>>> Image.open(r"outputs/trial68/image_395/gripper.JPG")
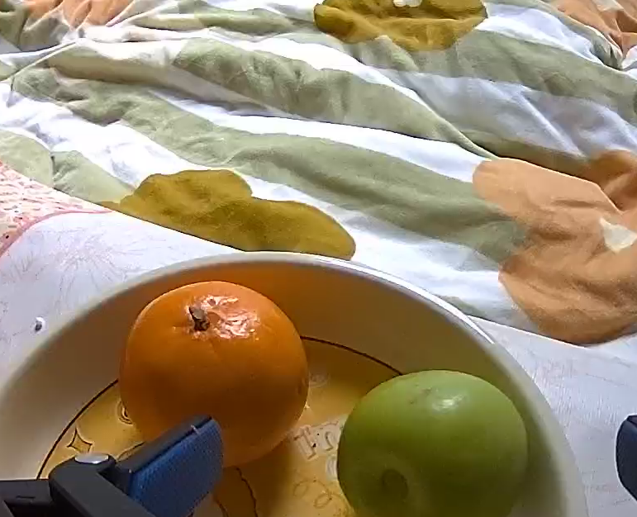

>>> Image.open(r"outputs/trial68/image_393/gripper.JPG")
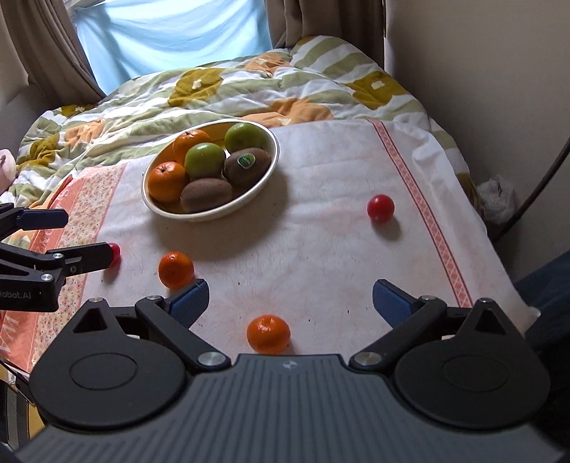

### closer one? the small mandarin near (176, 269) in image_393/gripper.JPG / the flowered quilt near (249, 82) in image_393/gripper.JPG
small mandarin

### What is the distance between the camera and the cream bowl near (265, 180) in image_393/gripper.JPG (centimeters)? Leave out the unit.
30.5

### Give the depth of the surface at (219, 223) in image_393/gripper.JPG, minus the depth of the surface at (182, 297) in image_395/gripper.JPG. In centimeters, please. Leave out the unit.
12.5

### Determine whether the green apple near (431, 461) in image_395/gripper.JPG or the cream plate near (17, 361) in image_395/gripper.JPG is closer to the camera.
green apple

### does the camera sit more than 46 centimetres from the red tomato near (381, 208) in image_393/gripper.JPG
No

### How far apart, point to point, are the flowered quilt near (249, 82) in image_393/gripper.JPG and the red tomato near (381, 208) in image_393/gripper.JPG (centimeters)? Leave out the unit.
76.6

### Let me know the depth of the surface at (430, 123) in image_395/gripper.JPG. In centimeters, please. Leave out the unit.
64.3

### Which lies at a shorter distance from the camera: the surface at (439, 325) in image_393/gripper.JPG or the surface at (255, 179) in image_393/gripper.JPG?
surface at (439, 325) in image_393/gripper.JPG

